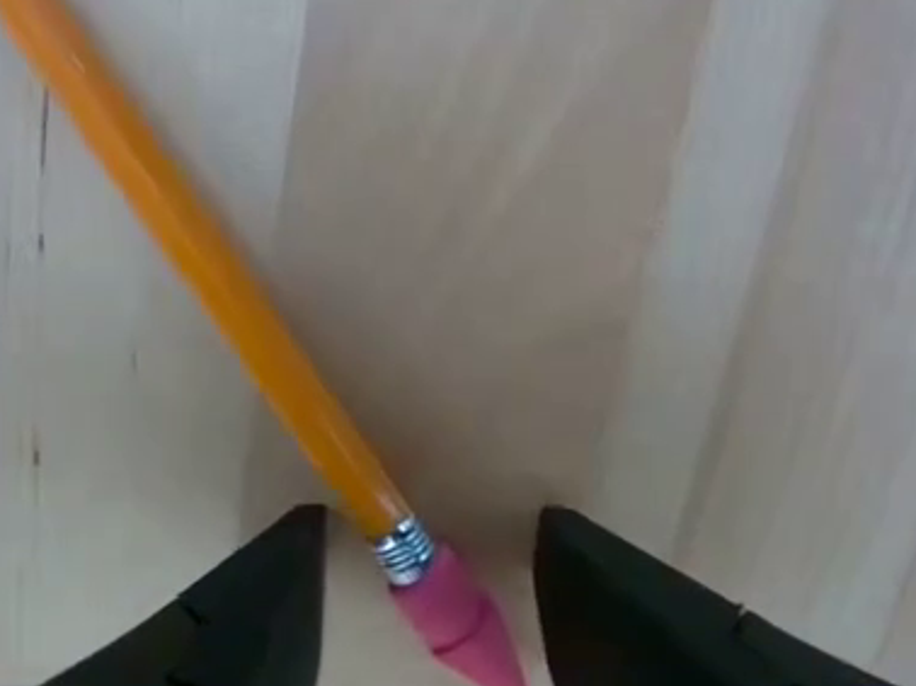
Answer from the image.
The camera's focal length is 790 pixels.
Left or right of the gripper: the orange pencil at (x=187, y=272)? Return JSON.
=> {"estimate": "left"}
